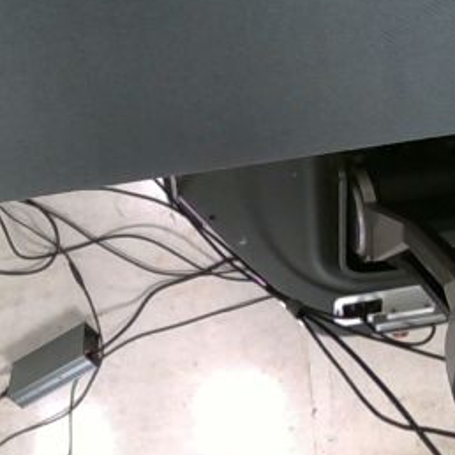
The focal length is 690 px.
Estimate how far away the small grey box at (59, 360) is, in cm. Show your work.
True size ≈ 23.7 cm
Opposite edges: (8, 389), (97, 340)
Size in pixels = √((97 − 8)² + (389 − 340)²) = 102 px
Distance from the camera = focal length × true size / size in pixels = 690 × 23.7 / 102 = 160.3 cm
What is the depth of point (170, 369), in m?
1.682
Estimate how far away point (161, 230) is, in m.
1.402
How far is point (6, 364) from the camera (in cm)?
162.2
